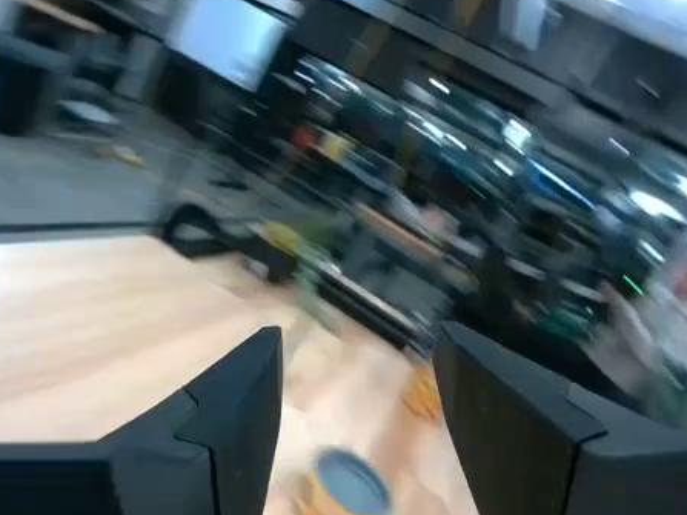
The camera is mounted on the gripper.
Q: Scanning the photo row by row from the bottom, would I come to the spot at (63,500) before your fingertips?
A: yes
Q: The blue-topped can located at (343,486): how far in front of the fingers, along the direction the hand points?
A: 18.4 centimeters
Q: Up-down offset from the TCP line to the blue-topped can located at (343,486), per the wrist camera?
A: down: 22.1 centimeters
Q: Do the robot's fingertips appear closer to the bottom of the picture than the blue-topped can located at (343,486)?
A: no
